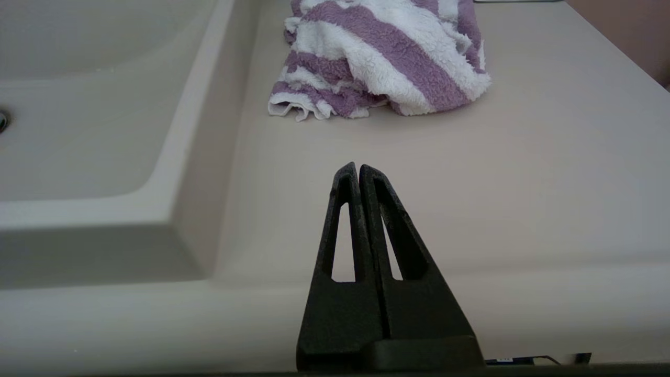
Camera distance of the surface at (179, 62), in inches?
around 14 inches

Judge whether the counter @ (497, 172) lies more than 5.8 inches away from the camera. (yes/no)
yes

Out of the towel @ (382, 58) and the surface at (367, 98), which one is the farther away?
the surface at (367, 98)

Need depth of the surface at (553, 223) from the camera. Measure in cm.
around 22 centimetres

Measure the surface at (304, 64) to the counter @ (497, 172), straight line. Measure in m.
around 0.17 metres

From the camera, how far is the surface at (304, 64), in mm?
around 273 millimetres

